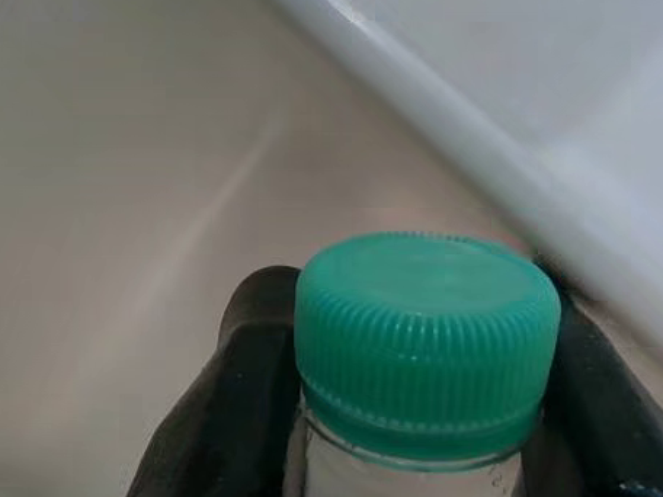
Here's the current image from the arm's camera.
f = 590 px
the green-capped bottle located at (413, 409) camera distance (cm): 6.1
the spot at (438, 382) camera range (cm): 6.0
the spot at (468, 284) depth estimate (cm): 6.8
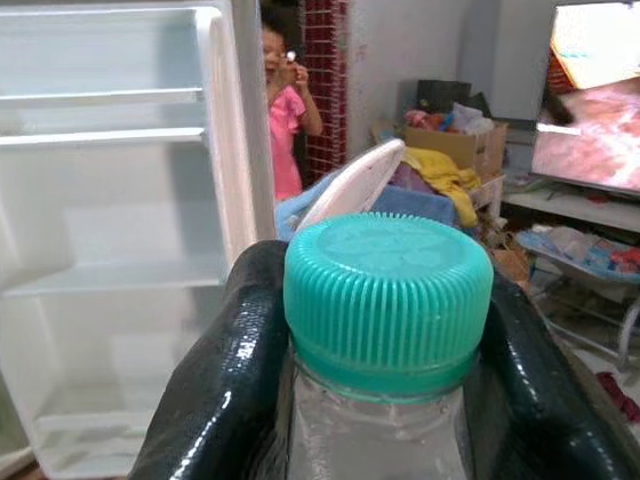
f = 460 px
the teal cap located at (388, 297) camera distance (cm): 6.0
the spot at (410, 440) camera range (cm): 7.3
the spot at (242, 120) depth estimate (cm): 61.0
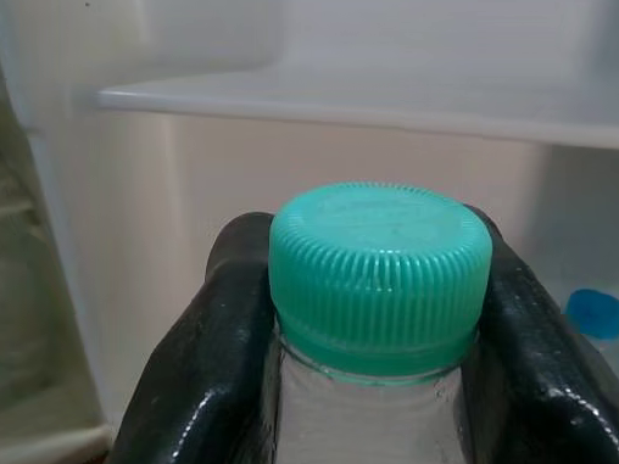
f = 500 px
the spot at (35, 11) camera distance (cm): 20.0
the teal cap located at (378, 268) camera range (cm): 5.9
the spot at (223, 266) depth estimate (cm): 7.3
